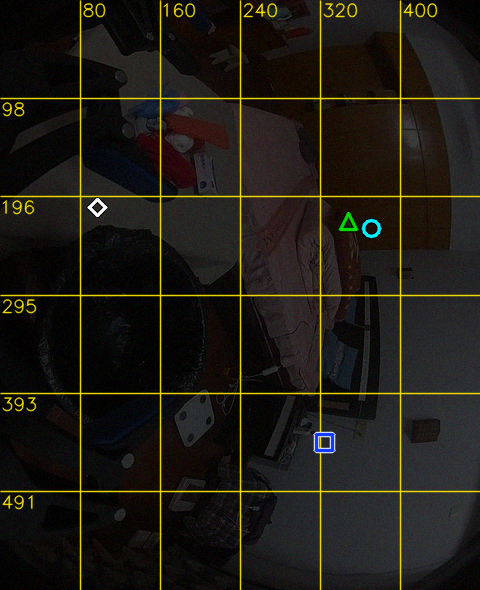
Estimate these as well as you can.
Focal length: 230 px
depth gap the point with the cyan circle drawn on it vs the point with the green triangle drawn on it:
175.2 cm
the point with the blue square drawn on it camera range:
134.7 cm
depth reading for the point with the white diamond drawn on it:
28.0 cm
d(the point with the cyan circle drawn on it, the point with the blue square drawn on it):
308.8 cm
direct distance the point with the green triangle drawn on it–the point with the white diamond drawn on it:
135.8 cm
